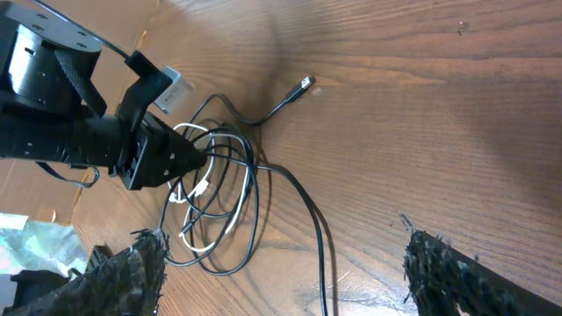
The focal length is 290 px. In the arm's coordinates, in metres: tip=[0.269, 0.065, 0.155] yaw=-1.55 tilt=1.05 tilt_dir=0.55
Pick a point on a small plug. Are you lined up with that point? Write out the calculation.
Small plug: pixel (304, 83)
Where the gripper would land, going straight down: (426, 273)
Error right in the image ~ -0.097 m
Error up in the image ~ 0.217 m
Image right, in the arm's axes = (cos(yaw), sin(yaw)) = (cos(-1.55), sin(-1.55)) = (0.021, -1.000)
Image up, in the arm's axes = (-sin(yaw), cos(yaw)) = (1.000, 0.021)
Move = error right * image right + error up * image up = -0.097 * (0.021, -1.000) + 0.217 * (1.000, 0.021) = (0.215, 0.102) m
Goal = tip + move = (0.269, 0.065) + (0.215, 0.102) = (0.484, 0.167) m
Length of the move = sqrt(0.215**2 + 0.102**2) = 0.238 m
Lined up (within 0.02 m)? 0.238 >= 0.02, so no
